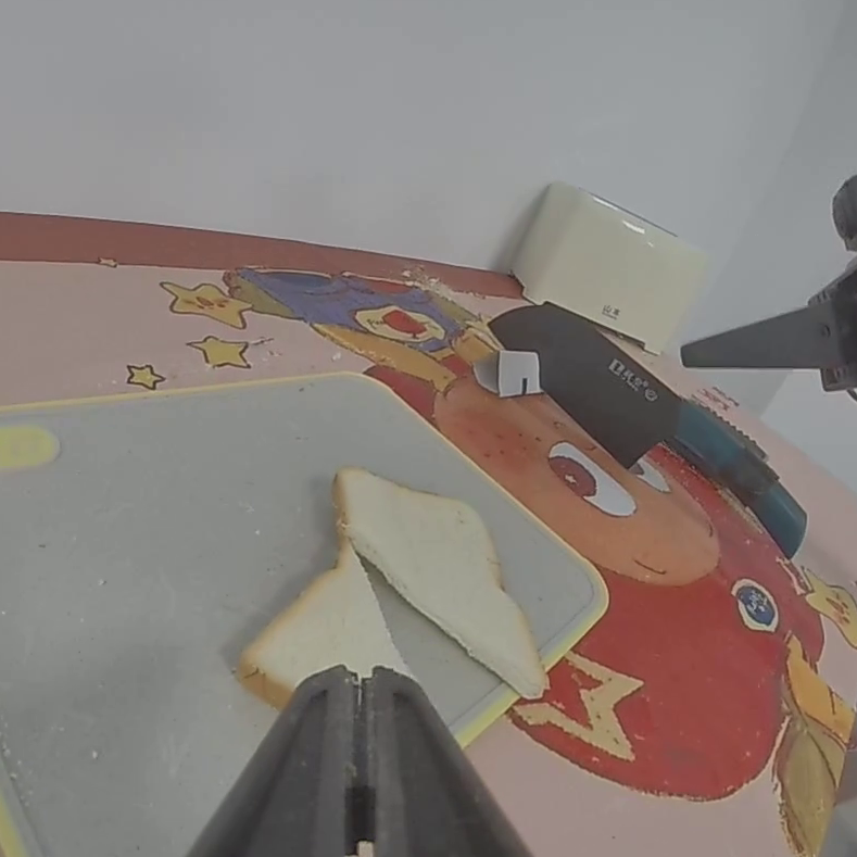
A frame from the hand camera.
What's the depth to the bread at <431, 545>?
224 mm
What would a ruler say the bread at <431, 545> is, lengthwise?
104 mm
